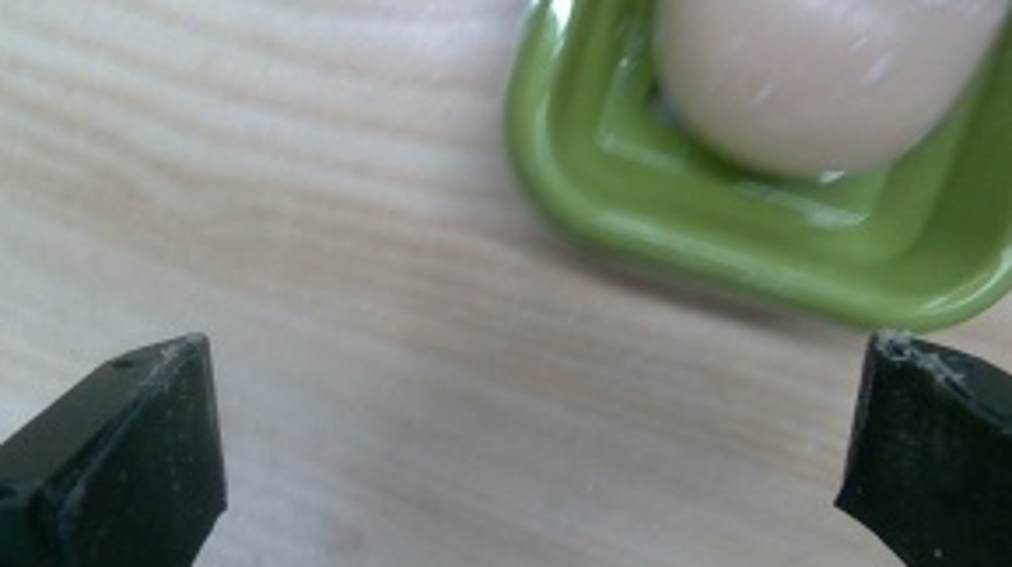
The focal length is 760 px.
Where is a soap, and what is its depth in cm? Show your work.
Location: (831, 36)
Edges: (656, 54), (985, 54)
Apparent span = 985 − 656 = 329 px
Actual span ≈ 5.2 cm
Distance from the camera = focal length × actual span ÷ apparent span = 760 × 5.2 ÷ 329 = 12.0 cm
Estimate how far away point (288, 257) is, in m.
0.163
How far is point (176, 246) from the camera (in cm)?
16.2
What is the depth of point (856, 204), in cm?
14.4
